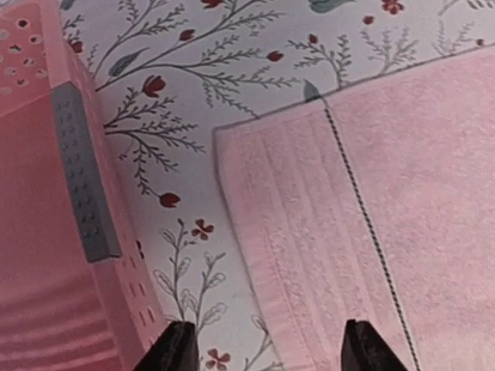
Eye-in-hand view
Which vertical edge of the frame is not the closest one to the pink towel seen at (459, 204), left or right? left
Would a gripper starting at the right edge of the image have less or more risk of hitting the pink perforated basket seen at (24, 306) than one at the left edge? less
